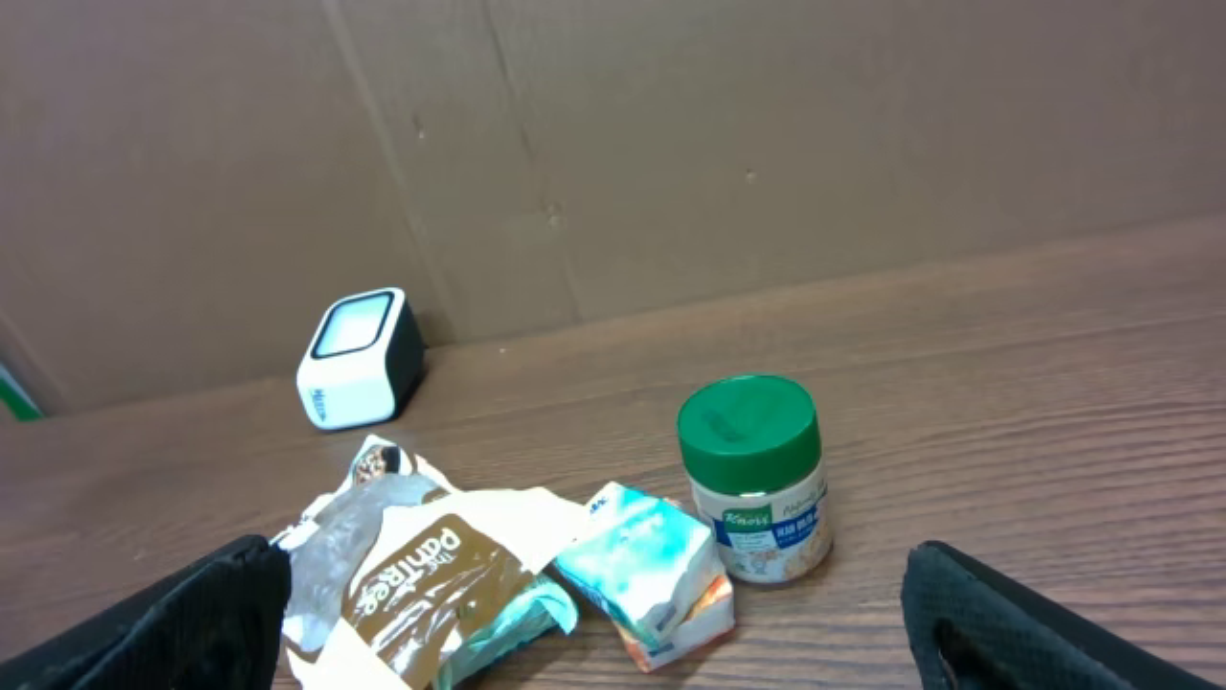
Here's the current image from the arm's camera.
(1) For a 3 centimeters opening, is the green-lidded jar narrow enough? Return JSON.
Solution: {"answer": false}
(2) So how long's the green-lidded jar, in centimetres? Return JSON.
Solution: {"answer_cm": 9.9}
(3) What depth does the camera see the green-lidded jar at, in centimetres? Return JSON.
Solution: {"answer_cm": 28.5}
